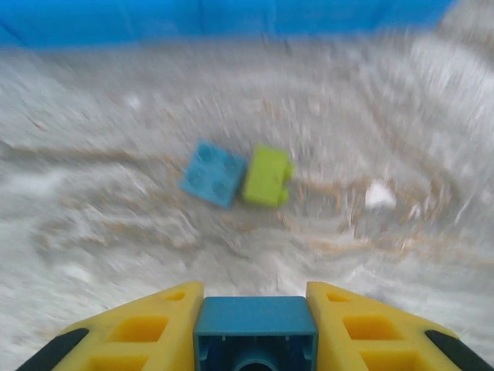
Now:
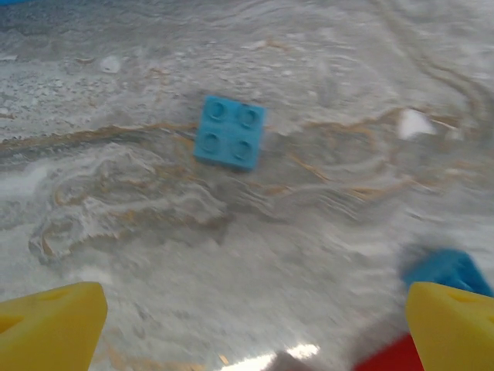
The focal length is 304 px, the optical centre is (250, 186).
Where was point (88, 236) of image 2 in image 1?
[80, 238]
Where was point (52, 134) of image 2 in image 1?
[74, 149]
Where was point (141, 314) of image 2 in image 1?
hidden
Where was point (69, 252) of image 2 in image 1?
[61, 248]
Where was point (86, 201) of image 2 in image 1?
[86, 208]
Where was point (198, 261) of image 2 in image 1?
[166, 278]
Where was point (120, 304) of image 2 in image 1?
[91, 302]
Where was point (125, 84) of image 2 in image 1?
[140, 119]
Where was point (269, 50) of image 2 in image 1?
[263, 113]
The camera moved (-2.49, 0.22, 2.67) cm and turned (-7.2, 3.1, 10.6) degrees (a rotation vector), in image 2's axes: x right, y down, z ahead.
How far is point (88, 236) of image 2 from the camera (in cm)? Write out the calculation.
Same point in image 1: (80, 238)
Lens distortion: small
Without the rotation = (80, 238) rotated by (7.2, -3.1, -10.6) degrees = (71, 233)
Shift in x = 71 - 88 = -17 px
Pixels from centre = 71 - 250 = -179 px
Depth = (focal length * move right - pixels from centre * move ahead) / shift = (304 * (-2.49) - (-179) * 2.67) / (-17) = (-756.96 - (-477.93)) / (-17) = -279.03 / (-17) = 16.4 cm
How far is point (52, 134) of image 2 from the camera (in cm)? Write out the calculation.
Same point in image 1: (74, 149)
Lens distortion: small
Without the rotation = (74, 149) rotated by (7.2, -3.1, -10.6) degrees = (40, 144)
Shift in x = 40 - 52 = -12 px
Pixels from centre = 40 - 250 = -210 px
Depth = (focal length * move right - pixels from centre * move ahead) / shift = (304 * (-2.49) - (-210) * 2.67) / (-12) = (-756.96 - (-560.7)) / (-12) = -196.26 / (-12) = 16.4 cm
